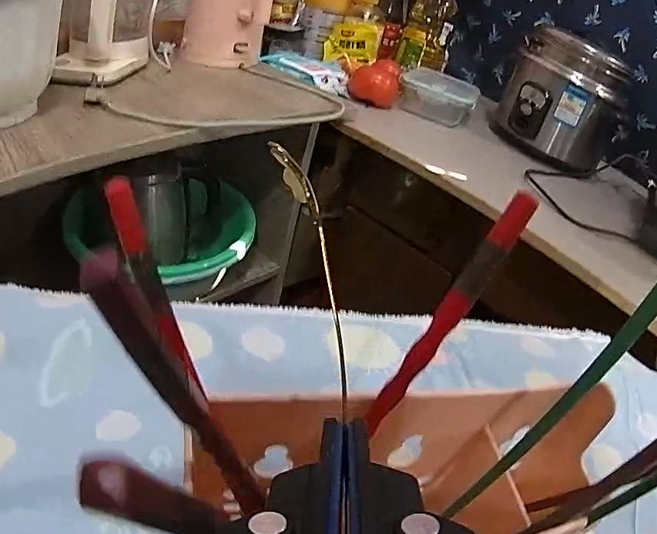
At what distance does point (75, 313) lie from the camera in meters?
0.330

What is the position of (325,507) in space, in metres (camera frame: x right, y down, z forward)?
(-0.001, 0.047, 0.084)

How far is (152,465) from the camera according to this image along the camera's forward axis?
253mm

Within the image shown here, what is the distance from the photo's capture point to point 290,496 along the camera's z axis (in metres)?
0.088

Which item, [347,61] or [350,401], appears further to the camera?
[347,61]

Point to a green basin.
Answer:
[230,238]

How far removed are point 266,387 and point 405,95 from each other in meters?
0.712

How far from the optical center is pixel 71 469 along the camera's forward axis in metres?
0.238

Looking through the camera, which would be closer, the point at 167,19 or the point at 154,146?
the point at 154,146

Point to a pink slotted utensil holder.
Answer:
[506, 446]

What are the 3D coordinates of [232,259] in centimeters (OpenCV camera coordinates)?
(-15.2, -1.3, 74.1)

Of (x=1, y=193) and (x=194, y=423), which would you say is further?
(x=1, y=193)

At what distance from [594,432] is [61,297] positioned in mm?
387

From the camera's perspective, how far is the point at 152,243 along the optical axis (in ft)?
2.439

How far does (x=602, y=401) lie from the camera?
7.61 inches

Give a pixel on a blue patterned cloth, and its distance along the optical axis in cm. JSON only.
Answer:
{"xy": [36, 424], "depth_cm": 25.6}

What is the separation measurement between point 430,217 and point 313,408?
71.6 centimetres

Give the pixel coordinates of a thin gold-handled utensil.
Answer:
[324,240]

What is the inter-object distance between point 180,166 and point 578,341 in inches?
24.31

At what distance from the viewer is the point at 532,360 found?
0.405 m

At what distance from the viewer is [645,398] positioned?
1.247ft
